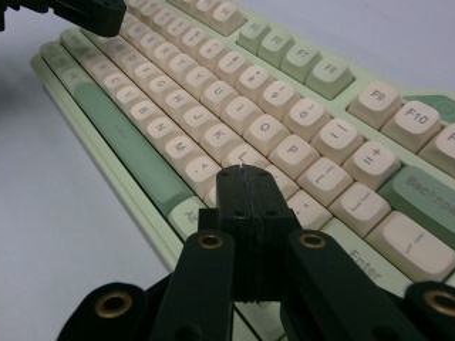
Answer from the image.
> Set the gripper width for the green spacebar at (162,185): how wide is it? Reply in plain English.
Somewhere near 1.7 centimeters.
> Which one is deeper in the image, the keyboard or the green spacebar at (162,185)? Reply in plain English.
The keyboard.
